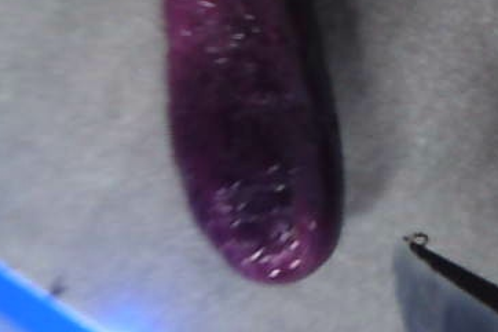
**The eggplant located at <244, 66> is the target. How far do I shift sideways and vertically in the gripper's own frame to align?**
1.5 centimetres to the right, then 3.2 centimetres up

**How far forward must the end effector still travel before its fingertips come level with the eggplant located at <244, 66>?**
3.3 centimetres

